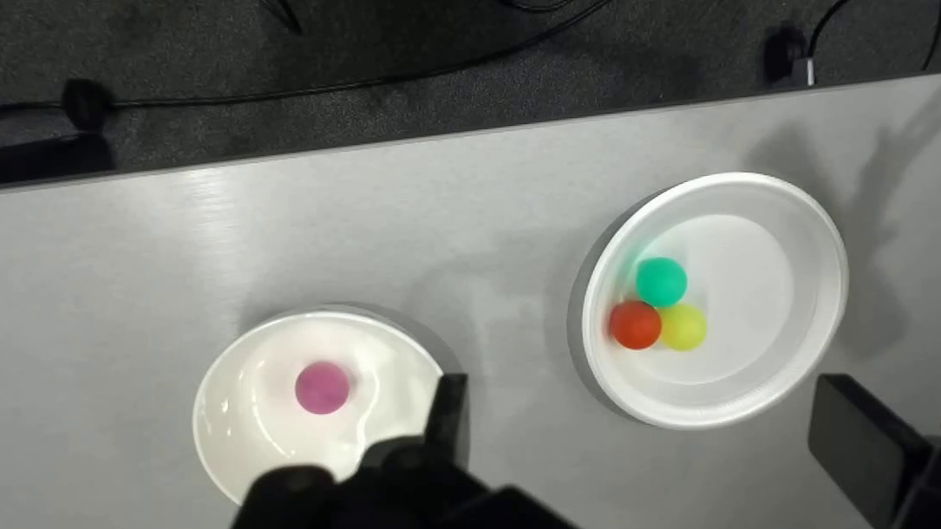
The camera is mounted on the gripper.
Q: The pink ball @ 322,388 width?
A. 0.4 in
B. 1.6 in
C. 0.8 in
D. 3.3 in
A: B
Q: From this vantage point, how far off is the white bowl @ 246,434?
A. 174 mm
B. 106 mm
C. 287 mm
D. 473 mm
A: D
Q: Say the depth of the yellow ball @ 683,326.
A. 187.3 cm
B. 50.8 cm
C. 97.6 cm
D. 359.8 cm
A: B
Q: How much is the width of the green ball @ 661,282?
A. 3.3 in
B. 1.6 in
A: B
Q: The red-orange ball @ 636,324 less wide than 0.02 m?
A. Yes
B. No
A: B
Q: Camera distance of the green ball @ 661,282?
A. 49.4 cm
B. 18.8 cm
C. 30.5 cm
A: A
